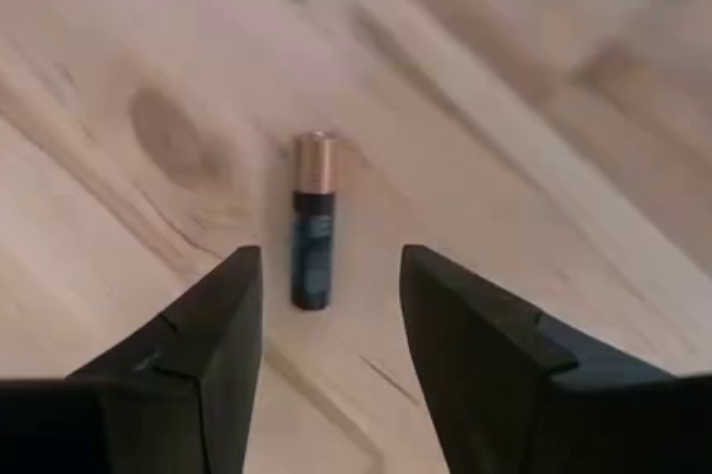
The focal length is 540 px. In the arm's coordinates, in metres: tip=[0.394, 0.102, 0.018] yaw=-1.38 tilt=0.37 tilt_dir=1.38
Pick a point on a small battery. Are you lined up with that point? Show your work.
Small battery: at (311, 223)
Where the gripper would land: (364, 230)
Offset right in the image ~ -0.012 m
Offset up in the image ~ 0.002 m
Image right, in the arm's axes = (cos(yaw), sin(yaw)) = (cos(-1.38), sin(-1.38)) = (0.190, -0.982)
Image up, in the arm's axes = (-sin(yaw), cos(yaw)) = (0.982, 0.190)
Move = offset right * image right + offset up * image up = -0.012 * (0.190, -0.982) + 0.002 * (0.982, 0.190) = (0.000, 0.012) m
Target = tip + move = (0.394, 0.102) + (0.000, 0.012) = (0.394, 0.114) m
Distance to move = sqrt(0.000**2 + 0.012**2) = 0.012 m
Lined up (within 0.02 m)? 0.012 < 0.02, so yes
